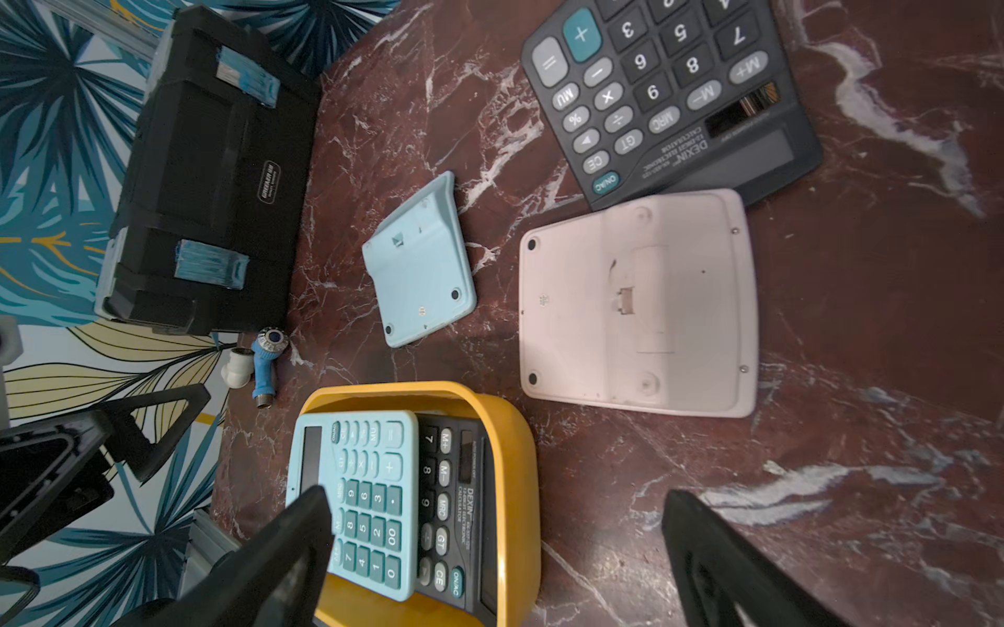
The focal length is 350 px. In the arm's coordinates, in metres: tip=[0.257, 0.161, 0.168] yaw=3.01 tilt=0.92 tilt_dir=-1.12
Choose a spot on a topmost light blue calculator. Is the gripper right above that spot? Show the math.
Topmost light blue calculator: pixel (353, 453)
Going straight down, the gripper lands at: (645, 455)
Gap right in the image ≈ -0.218 m
Gap up in the image ≈ -0.009 m
Image right, in the arm's axes = (cos(yaw), sin(yaw)) = (cos(3.01), sin(3.01)) = (-0.991, 0.131)
Image up, in the arm's axes = (-sin(yaw), cos(yaw)) = (-0.131, -0.991)
Move = gap right × image right + gap up × image up = -0.218 × (-0.991, 0.131) + (-0.009) × (-0.131, -0.991) = (0.217, -0.020) m
Goal = tip + move = (0.257, 0.161) + (0.217, -0.020) = (0.474, 0.141) m
Distance to move = √(0.217² + (-0.020)²) = 0.218 m
Lined up (within 0.02 m)? 0.218 ≥ 0.02, so no
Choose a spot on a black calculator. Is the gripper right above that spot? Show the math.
Black calculator: pixel (664, 83)
Going straight down, the gripper lands at: (645, 455)
Gap right in the image ≈ 0.043 m
Gap up in the image ≈ 0.193 m
Image right, in the arm's axes = (cos(yaw), sin(yaw)) = (cos(3.01), sin(3.01)) = (-0.991, 0.131)
Image up, in the arm's axes = (-sin(yaw), cos(yaw)) = (-0.131, -0.991)
Move = gap right × image right + gap up × image up = 0.043 × (-0.991, 0.131) + 0.193 × (-0.131, -0.991) = (-0.068, -0.186) m
Goal = tip + move = (0.257, 0.161) + (-0.068, -0.186) = (0.189, -0.025) m
Distance to move = √((-0.068)² + (-0.186)²) = 0.198 m
Lined up (within 0.02 m)? 0.198 ≥ 0.02, so no
